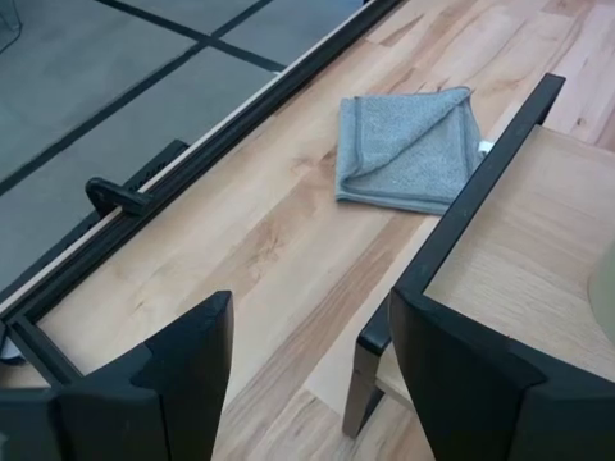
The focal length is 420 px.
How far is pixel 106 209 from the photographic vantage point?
1.394ft

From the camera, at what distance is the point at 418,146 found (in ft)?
1.52

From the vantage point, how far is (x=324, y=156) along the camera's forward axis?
0.47 metres

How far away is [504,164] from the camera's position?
21.2 centimetres

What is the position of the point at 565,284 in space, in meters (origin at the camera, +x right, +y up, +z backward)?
(0.124, -0.026, -0.211)

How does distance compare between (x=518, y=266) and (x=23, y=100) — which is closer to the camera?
(x=518, y=266)

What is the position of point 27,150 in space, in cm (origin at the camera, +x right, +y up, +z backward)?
(-123.2, 35.4, -171.7)

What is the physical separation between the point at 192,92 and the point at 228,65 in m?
0.25

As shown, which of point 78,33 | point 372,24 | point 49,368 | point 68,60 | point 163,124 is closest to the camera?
point 49,368

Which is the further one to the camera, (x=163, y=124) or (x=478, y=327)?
(x=163, y=124)

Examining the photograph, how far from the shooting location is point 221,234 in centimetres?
41.1

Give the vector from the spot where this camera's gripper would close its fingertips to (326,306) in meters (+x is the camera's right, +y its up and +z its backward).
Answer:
(0.015, -0.046, -0.255)

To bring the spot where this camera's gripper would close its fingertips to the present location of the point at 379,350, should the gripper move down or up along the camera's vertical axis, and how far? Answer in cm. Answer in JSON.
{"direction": "down", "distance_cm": 2.5}

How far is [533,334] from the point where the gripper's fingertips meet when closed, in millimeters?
136

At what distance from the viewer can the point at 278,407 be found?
316 millimetres

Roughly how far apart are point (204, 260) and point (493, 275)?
26.4 centimetres

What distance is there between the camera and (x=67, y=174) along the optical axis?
5.336 feet

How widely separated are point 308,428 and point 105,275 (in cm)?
23.5

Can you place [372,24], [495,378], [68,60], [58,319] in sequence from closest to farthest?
[495,378]
[58,319]
[372,24]
[68,60]

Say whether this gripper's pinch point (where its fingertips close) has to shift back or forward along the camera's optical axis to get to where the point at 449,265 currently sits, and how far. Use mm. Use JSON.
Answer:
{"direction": "forward", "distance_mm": 107}

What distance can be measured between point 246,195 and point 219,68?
5.816ft

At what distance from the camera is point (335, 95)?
0.54m

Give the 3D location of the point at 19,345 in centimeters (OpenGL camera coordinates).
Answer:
(-24.1, -9.6, -32.5)

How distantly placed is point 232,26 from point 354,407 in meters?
2.38

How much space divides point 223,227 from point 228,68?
5.884 feet

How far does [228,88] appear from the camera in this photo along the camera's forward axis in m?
1.91

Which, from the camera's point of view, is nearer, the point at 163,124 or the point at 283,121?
the point at 283,121
